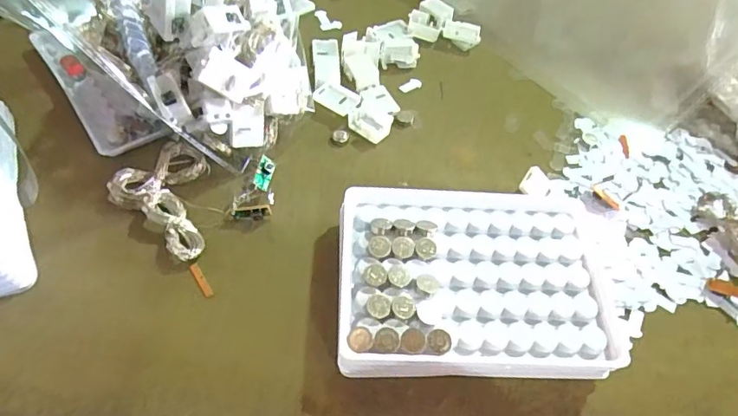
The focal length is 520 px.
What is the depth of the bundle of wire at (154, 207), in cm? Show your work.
Opposite edges: (178, 141), (178, 260)
Physical span ≈ 6.8 cm
Span in the image = 260 − 141 = 119 px
Depth = focal length × physical span / span in the image = 520 × 6.8 / 119 = 29.7 cm
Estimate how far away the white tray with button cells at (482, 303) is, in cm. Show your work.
Opposite edges: (338, 281), (611, 284)
Physical span ≈ 14.0 cm
Span in the image = √((611 − 338)² + (284 − 281)²) = 273 px
Depth = focal length × physical span / span in the image = 520 × 14.0 / 273 = 26.7 cm
